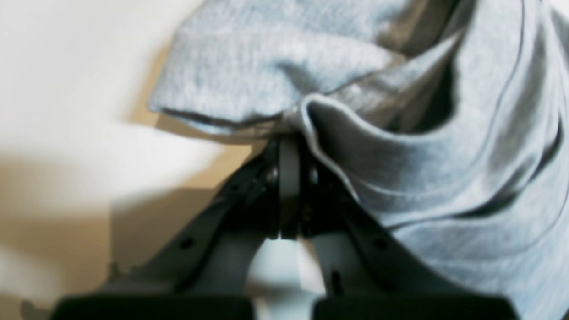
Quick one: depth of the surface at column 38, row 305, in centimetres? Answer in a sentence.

The depth of the surface at column 38, row 305 is 10.6 centimetres.

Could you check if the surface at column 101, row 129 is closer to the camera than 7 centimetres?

No

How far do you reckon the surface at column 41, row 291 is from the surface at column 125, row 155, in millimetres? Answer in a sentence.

A straight line from the surface at column 41, row 291 to the surface at column 125, row 155 would be 71 millimetres long.

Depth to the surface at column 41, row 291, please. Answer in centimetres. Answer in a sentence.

In this image, the depth of the surface at column 41, row 291 is roughly 10.5 centimetres.

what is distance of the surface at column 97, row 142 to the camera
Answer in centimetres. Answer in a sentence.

The distance between the lens and the surface at column 97, row 142 is 10.1 centimetres.

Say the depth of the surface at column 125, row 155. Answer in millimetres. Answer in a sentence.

Measured from the camera, the surface at column 125, row 155 is 103 millimetres away.

